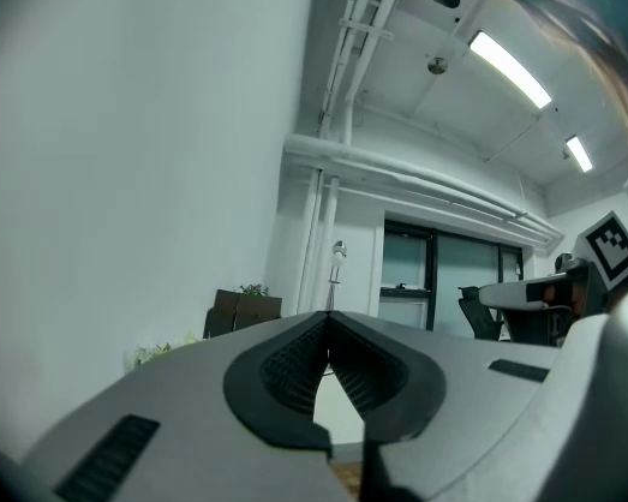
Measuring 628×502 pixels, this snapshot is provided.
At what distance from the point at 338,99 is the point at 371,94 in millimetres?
656

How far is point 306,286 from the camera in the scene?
1.52 m

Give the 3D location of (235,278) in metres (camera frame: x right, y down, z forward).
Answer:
(-0.375, 0.135, 0.850)

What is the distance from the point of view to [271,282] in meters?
1.71

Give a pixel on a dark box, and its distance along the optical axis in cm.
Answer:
[243, 310], 62.8 cm

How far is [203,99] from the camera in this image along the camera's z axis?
11.10 inches

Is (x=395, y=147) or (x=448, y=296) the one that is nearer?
(x=395, y=147)

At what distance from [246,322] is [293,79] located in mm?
1515

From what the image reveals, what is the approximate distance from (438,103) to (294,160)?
2.16m

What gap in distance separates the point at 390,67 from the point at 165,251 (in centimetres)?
262.2

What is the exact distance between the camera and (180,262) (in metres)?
0.39

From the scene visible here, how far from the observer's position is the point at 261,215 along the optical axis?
3.762 ft

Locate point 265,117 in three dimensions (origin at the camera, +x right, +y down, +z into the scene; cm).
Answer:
(-24.3, -63.1, 71.5)

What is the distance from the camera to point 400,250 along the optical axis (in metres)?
2.17

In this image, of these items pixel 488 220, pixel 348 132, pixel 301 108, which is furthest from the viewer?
pixel 488 220

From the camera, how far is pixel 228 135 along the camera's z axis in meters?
0.46

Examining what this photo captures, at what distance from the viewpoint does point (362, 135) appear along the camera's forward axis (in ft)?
5.89

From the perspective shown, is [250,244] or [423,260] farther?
[423,260]
